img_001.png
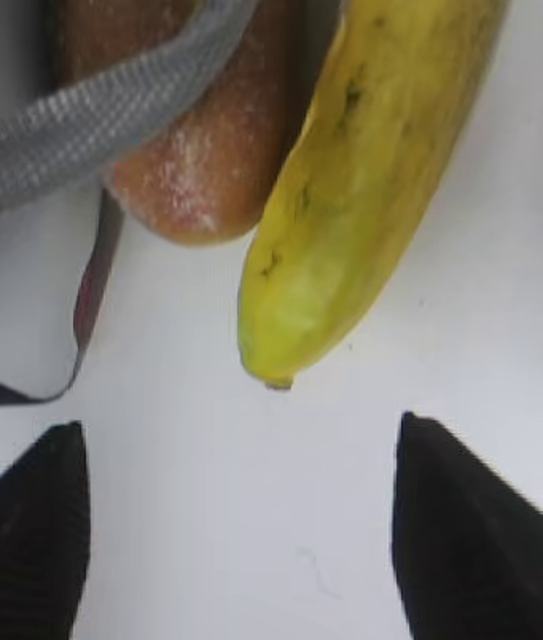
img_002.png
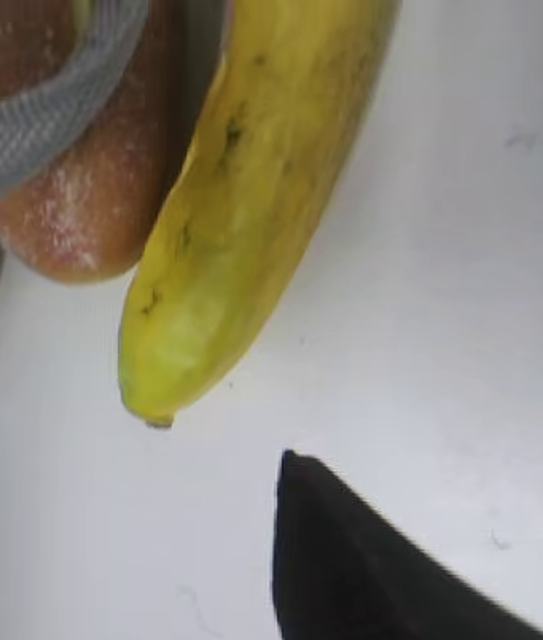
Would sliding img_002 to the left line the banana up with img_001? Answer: no
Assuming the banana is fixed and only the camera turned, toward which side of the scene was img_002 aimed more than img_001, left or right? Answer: right
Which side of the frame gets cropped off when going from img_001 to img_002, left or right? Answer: left
